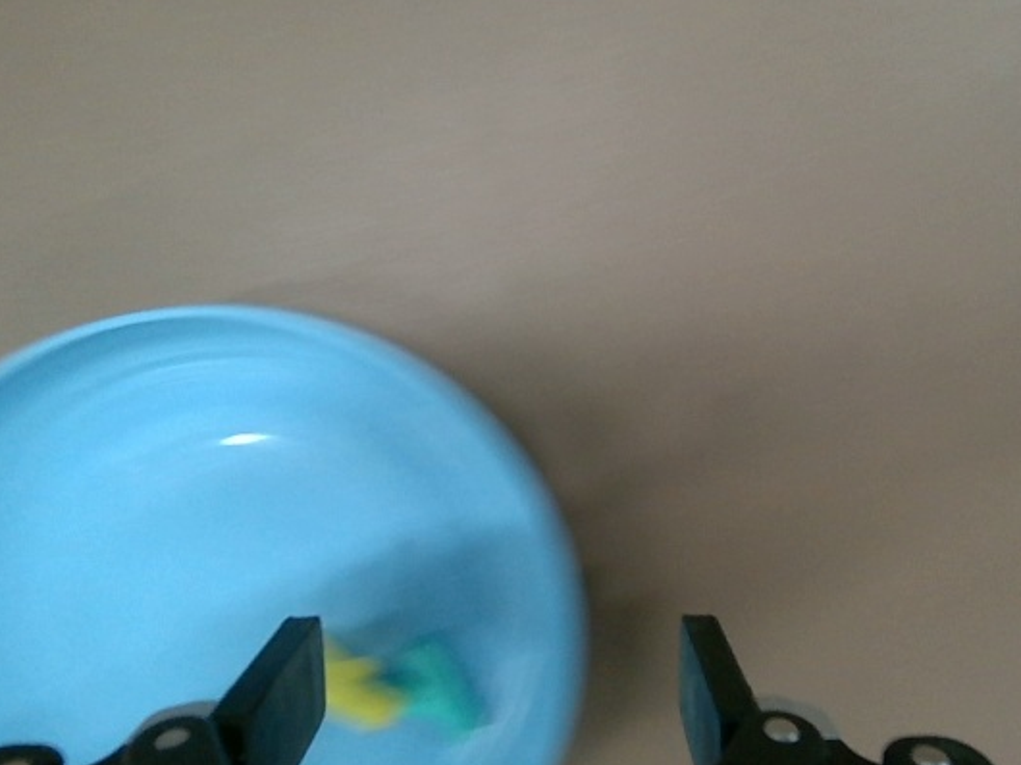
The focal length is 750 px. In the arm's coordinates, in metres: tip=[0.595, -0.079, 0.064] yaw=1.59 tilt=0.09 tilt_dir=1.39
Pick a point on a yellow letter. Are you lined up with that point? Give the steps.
Yellow letter: pixel (361, 692)
Spot straight below the gripper: (496, 547)
Offset right in the picture ≈ -0.041 m
Offset up in the picture ≈ -0.039 m
Picture right, in the arm's axes = (cos(yaw), sin(yaw)) = (cos(1.59), sin(1.59)) = (-0.019, 1.000)
Picture up, in the arm's axes = (-sin(yaw), cos(yaw)) = (-1.000, -0.019)
Move = offset right * picture right + offset up * picture up = -0.041 * (-0.019, 1.000) + (-0.039) * (-1.000, -0.019) = (0.040, -0.040) m
Goal = tip + move = (0.595, -0.079) + (0.040, -0.040) = (0.635, -0.119) m
Distance to move = sqrt(0.040^2 + (-0.040)^2) = 0.057 m
Lined up (within 0.02 m)? 0.057 >= 0.02, so no
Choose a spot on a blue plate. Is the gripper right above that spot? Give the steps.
Blue plate: pixel (160, 488)
Spot straight below the gripper: (496, 547)
Offset right in the picture ≈ -0.098 m
Offset up in the picture ≈ 0.021 m
Picture right, in the arm's axes = (cos(yaw), sin(yaw)) = (cos(1.59), sin(1.59)) = (-0.019, 1.000)
Picture up, in the arm's axes = (-sin(yaw), cos(yaw)) = (-1.000, -0.019)
Move = offset right * picture right + offset up * picture up = -0.098 * (-0.019, 1.000) + 0.021 * (-1.000, -0.019) = (-0.019, -0.098) m
Goal = tip + move = (0.595, -0.079) + (-0.019, -0.098) = (0.576, -0.177) m
Distance to move = sqrt((-0.019)^2 + (-0.098)^2) = 0.100 m
Lined up (within 0.02 m)? 0.100 >= 0.02, so no
